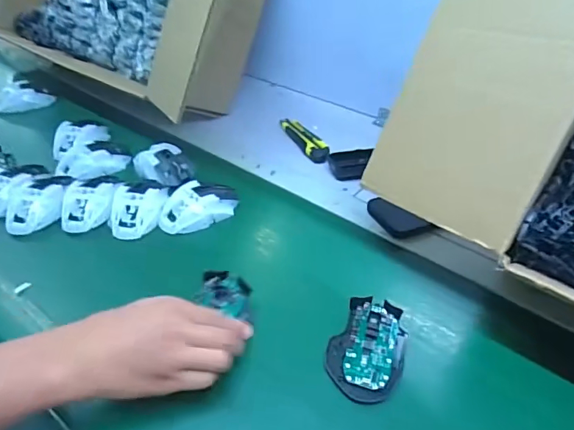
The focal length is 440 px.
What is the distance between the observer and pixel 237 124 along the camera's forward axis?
804 mm

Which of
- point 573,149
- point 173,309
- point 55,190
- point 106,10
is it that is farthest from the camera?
point 106,10

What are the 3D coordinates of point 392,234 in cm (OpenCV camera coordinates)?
(14.0, 2.6, 58.5)

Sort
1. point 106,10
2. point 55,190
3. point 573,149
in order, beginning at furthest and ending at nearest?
point 106,10 > point 55,190 > point 573,149

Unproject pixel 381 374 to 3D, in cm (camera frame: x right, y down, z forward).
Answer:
(9.1, 15.4, 42.2)

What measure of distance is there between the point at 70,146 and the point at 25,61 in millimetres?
459

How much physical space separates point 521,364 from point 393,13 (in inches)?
26.89

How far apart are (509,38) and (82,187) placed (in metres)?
0.538

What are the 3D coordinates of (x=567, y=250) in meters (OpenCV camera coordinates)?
(0.252, 0.031, 0.394)

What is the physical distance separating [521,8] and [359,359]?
37.4 cm

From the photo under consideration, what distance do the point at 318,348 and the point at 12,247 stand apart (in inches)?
16.74

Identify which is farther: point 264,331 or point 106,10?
point 106,10

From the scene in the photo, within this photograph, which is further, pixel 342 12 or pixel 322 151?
pixel 342 12

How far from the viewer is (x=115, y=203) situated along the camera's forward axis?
0.577m

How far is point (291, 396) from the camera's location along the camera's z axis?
0.416 m

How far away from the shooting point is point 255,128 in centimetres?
79.4

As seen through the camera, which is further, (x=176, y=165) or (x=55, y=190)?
(x=176, y=165)

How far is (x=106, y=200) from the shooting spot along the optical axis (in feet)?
1.926

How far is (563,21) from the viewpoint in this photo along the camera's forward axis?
1.296ft

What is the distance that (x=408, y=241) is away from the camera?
1.879 feet

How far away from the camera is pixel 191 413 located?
40.5cm

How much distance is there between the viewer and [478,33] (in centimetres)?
44.7

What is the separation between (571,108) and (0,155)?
771 mm
